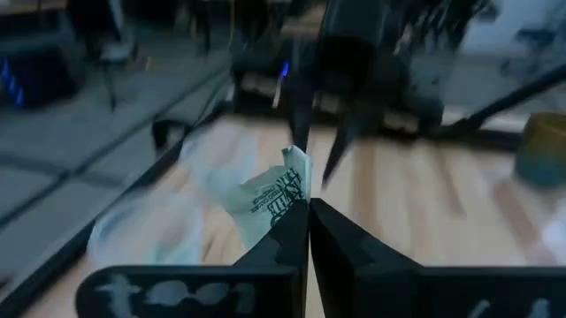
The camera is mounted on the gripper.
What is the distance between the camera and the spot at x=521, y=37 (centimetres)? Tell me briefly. The distance from the camera to the spot at x=521, y=37 is 366.3 centimetres.
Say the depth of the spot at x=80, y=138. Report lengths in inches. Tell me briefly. From the viewpoint of this photo, the spot at x=80, y=138 is 87.6 inches away.
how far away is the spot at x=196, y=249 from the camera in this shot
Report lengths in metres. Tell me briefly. The estimated depth of the spot at x=196, y=249 from the camera is 0.303 metres.
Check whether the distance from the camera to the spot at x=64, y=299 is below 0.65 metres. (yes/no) Yes
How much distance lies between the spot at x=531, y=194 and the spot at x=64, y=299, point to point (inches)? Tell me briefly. The 3D distance between the spot at x=531, y=194 and the spot at x=64, y=299 comes to 26.1 inches.
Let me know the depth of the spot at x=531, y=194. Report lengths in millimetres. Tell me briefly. From the lens, the spot at x=531, y=194 is about 460 millimetres away.
